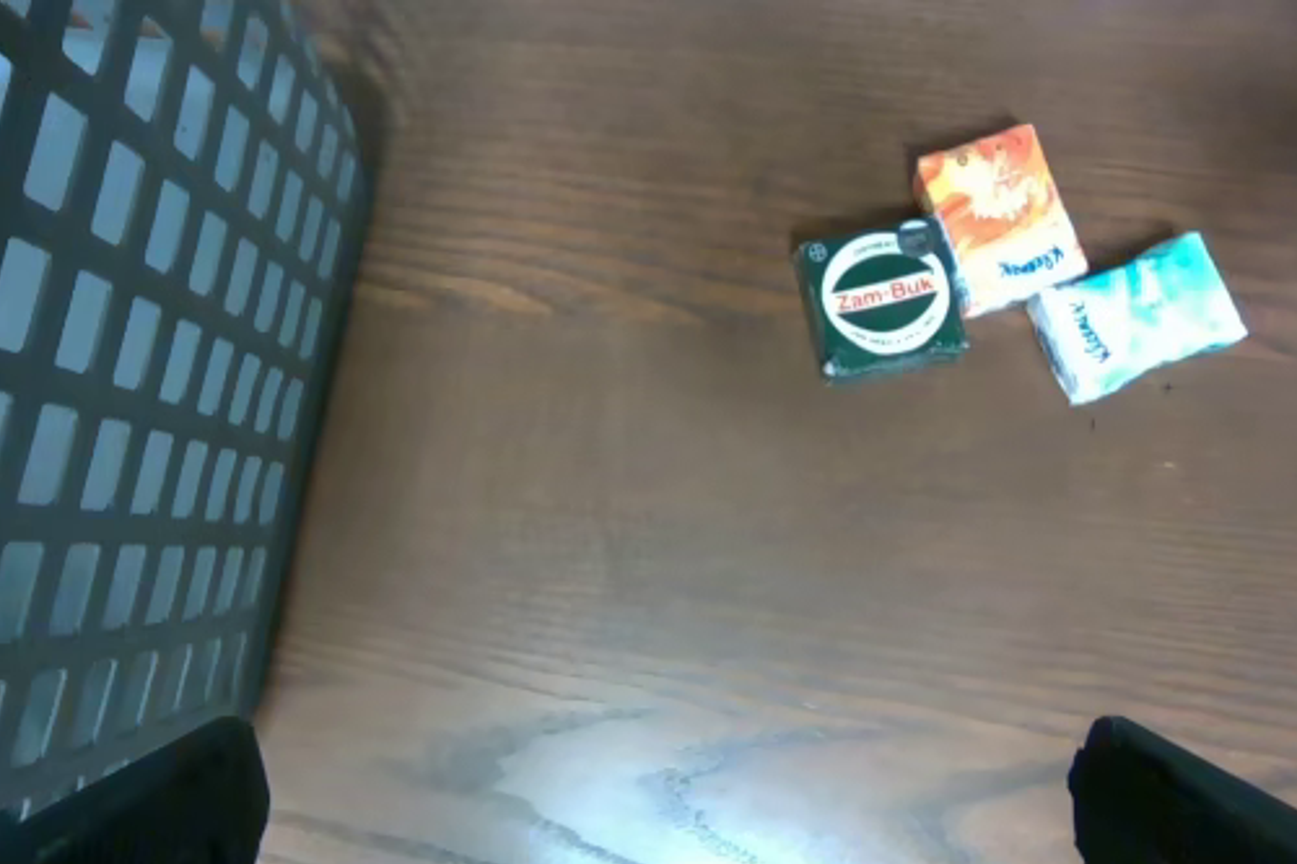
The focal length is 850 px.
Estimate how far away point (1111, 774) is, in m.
0.084
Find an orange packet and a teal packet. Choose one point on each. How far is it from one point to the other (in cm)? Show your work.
Orange packet: pixel (984, 182), depth ≈ 37.2 cm
Teal packet: pixel (1147, 312), depth ≈ 35.4 cm
Offset across the image ≈ 8.7 cm
Depth offset = 37.2 - 35.4 = 1.8 cm
Straight-line distance = √(offset across the image² + depth offset²) = √(8.7² + 1.8²) = 8.9 cm
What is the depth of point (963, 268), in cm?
37.0
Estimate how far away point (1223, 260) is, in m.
0.388
